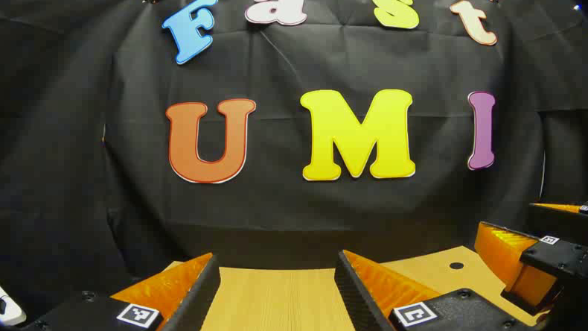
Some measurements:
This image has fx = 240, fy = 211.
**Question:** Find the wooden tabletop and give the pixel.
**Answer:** (262, 309)

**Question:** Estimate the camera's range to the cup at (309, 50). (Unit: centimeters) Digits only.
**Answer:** Can't see any cup

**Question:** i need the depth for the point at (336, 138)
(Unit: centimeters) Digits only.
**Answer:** 67.1

